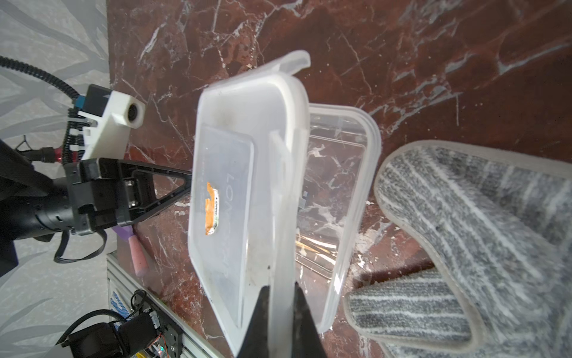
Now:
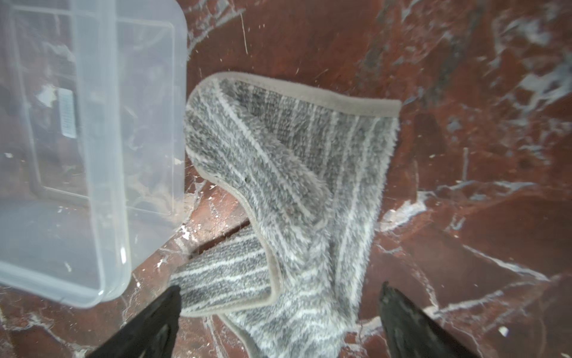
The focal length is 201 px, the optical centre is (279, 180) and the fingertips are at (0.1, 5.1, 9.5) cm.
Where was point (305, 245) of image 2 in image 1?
[526, 304]
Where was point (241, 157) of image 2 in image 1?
[440, 209]
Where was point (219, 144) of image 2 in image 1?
[412, 195]
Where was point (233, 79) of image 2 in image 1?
[435, 146]
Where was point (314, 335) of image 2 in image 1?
out of view
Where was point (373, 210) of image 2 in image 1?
out of view
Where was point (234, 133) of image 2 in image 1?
[441, 190]
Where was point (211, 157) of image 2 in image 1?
[402, 205]
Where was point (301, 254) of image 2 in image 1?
[518, 312]
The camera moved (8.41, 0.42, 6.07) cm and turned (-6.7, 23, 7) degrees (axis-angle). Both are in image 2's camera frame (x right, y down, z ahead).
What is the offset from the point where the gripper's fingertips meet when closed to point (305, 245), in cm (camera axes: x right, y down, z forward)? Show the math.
Same point in image 1: (526, 304)
Lens distortion: small
Without the rotation = (526, 304) rotated by (6.7, -23, -7) degrees = (387, 227)
Shift in x = 387 − 305 = 82 px
Pixels from centre = 387 − 279 = 108 px
Depth = (focal length × move right − pixels from centre × move ahead) ÷ shift = (201 × 8.41 − 108 × 6.07) ÷ 82 = (1690.41 − 655.56) ÷ 82 = 1034.85 ÷ 82 = 12.6 cm
Right of the camera ≈ 1.6 cm
Down from the camera ≈ 3.8 cm
From the fingertips = (right, down, depth) − fingertips = (1.6, 3.8, 12.6) − (0.1, 5.1, 9.5) = (1.5, -1.3, 3.1) cm
Would closing now pinch that exact spot? no
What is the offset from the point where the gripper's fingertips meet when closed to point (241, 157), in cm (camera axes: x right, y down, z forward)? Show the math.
Same point in image 1: (440, 209)
Lens distortion: small
Without the rotation = (440, 209) rotated by (6.7, -23, -7) degrees = (336, 170)
Shift in x = 336 − 241 = 95 px
Pixels from centre = 336 − 279 = 57 px
Depth = (focal length × move right − pixels from centre × move ahead) ÷ shift = (201 × 8.41 − 57 × 6.07) ÷ 95 = (1690.41 − 345.99) ÷ 95 = 1344.42 ÷ 95 = 14.2 cm
Right of the camera = (x − centre x) × depth ÷ focal length = (241 − 279) × 14.2 ÷ 201 = -2.7 cm
Down from the camera = (y − centre y) × depth ÷ focal length = (157 − 180) × 14.2 ÷ 201 = -1.6 cm
From the fingertips = (right, down, depth) − fingertips = (-2.7, -1.6, 14.2) − (0.1, 5.1, 9.5) = (-2.8, -6.7, 4.7) cm
Would closing now pinch that exact spot? no
